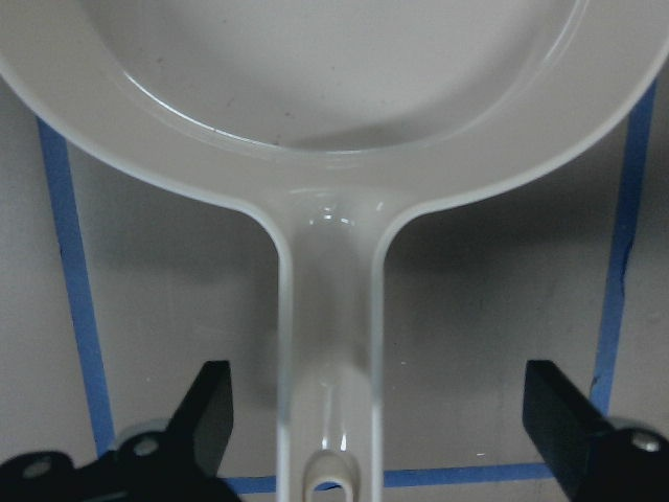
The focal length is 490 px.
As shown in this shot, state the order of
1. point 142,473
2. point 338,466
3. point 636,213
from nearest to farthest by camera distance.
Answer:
point 142,473 → point 338,466 → point 636,213

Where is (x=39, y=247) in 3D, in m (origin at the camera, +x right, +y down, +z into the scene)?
(-0.127, -0.001, 0.203)

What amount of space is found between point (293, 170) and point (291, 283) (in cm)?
4.4

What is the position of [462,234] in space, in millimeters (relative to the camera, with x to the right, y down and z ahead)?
(52, -6, 214)

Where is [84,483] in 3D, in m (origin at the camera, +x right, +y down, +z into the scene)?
(-0.050, 0.046, 0.095)

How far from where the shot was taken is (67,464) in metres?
0.095

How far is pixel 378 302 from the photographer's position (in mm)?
186

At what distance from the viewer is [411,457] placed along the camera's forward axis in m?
0.242

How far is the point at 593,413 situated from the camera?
0.368 ft

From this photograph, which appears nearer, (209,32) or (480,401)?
(209,32)

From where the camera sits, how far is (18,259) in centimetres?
20.4

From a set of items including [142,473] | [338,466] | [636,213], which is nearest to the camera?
[142,473]

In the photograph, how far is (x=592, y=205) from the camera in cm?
21.4

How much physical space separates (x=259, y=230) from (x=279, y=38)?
0.076 m

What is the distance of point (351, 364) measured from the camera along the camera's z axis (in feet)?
0.605

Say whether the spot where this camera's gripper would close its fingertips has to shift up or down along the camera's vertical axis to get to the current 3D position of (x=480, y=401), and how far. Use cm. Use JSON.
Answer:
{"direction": "down", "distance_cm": 3.4}

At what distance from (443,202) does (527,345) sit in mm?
106

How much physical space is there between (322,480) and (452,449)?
0.291ft

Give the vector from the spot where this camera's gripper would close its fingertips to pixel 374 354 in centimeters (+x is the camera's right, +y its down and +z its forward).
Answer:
(0.1, 0.1, 2.7)

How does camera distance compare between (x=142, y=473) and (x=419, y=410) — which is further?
(x=419, y=410)

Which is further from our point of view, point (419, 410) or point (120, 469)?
point (419, 410)

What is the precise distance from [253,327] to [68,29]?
13.5 cm

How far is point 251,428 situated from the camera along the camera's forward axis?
0.232 m

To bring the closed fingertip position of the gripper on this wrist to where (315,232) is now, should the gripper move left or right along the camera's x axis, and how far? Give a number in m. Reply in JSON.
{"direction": "left", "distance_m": 0.022}

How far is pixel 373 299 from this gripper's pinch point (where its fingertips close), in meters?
0.031

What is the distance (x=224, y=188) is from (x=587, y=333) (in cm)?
17.9

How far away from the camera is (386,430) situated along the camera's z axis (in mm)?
237
